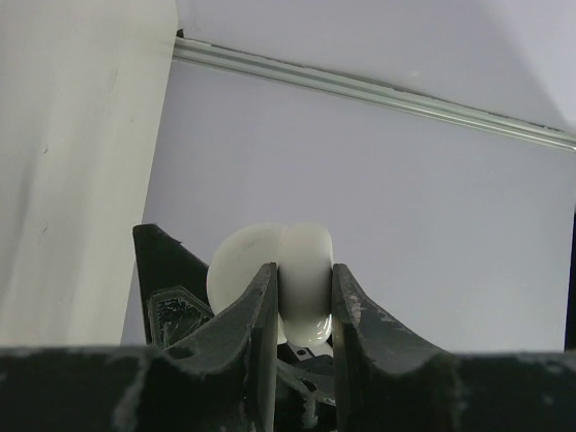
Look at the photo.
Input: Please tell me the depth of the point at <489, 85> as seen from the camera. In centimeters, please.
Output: That's 74.8 cm.
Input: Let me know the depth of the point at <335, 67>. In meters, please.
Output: Around 0.773 m.
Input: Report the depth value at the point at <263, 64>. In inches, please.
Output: The camera is 30.2 in from the point at <263, 64>.
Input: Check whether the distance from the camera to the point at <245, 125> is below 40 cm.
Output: Nope
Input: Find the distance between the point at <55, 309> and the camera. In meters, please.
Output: It's 0.336 m away.
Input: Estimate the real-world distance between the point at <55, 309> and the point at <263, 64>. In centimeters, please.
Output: The distance is about 58.2 cm.
